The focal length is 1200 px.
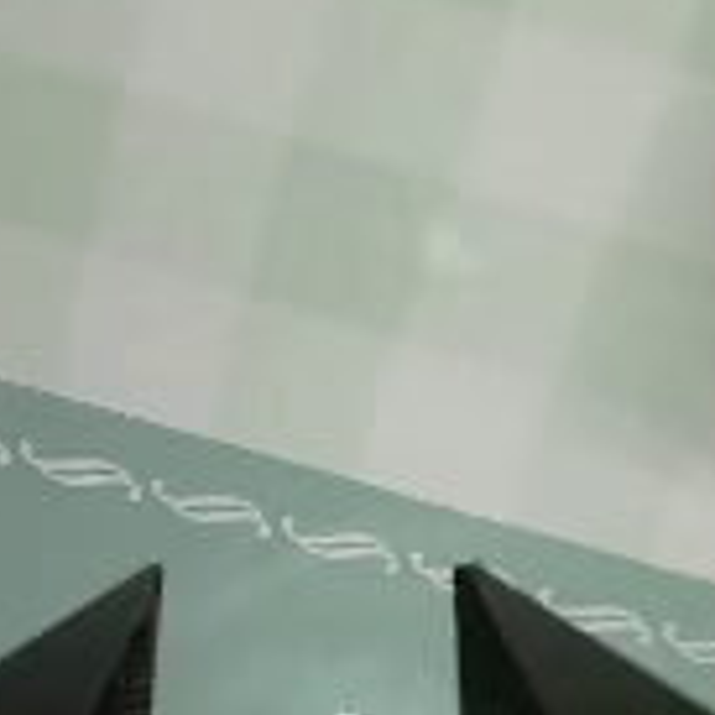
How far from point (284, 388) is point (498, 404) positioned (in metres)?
0.057

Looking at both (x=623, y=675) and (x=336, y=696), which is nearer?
(x=623, y=675)

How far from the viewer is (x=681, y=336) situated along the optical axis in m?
0.312

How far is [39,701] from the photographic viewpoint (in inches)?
5.41

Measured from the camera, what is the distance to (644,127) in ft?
0.970

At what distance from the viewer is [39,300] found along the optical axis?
0.309 meters

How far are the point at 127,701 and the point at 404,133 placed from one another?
0.172m

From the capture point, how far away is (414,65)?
29.0 cm

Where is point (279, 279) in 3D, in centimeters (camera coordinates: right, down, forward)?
(-2.0, -2.0, 30.7)

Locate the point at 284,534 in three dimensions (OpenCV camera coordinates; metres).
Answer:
(-0.020, 0.049, 0.330)

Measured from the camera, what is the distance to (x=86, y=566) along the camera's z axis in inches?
13.16

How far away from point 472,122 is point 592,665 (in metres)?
0.172

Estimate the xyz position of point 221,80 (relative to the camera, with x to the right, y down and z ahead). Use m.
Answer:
(-0.033, -0.068, 0.291)

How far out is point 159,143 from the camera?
29.6 centimetres

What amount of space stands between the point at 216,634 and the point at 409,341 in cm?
10.4

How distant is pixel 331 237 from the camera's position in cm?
30.4

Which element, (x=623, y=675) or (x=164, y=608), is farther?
(x=164, y=608)

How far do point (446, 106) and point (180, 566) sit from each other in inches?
5.71

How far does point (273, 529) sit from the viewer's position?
1.082 ft

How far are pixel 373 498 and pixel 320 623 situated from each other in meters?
0.042
